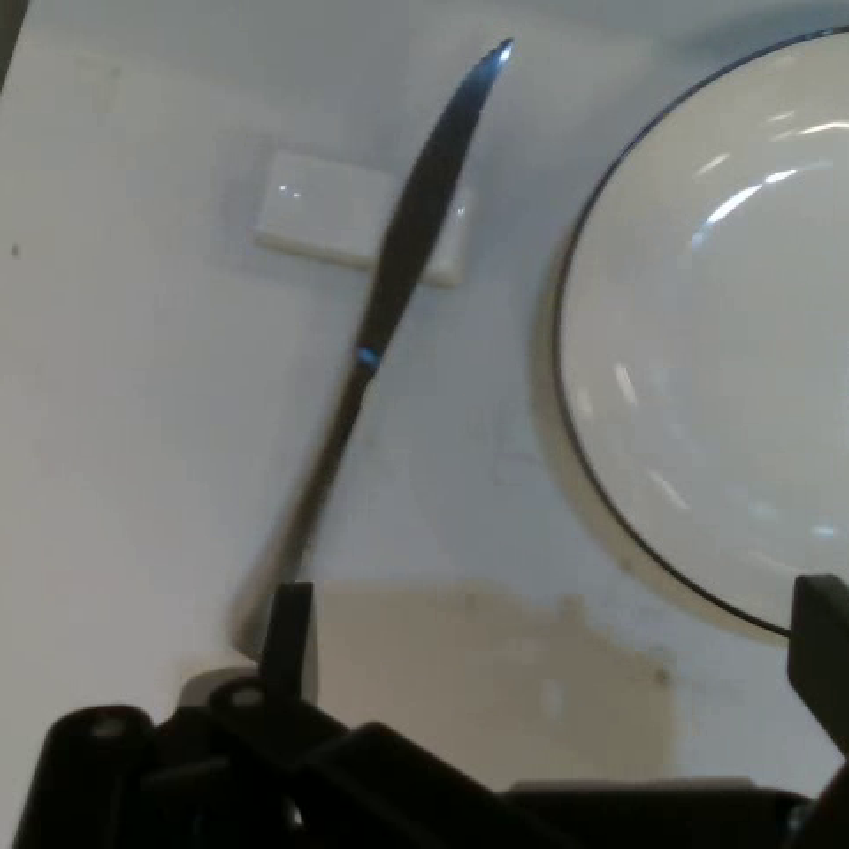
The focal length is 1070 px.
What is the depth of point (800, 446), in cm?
34.5
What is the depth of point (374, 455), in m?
0.378
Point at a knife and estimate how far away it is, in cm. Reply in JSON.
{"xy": [388, 317], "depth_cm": 37.7}
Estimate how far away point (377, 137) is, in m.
0.388
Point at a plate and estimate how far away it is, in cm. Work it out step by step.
Pixel: (761, 338)
Endpoints: (735, 68), (735, 612)
Apparent size = 612 - 68 = 544 px
Actual size: about 16.9 cm
Distance from the camera = focal length * actual size / apparent size = 1070 * 16.9 / 544 = 33.2 cm
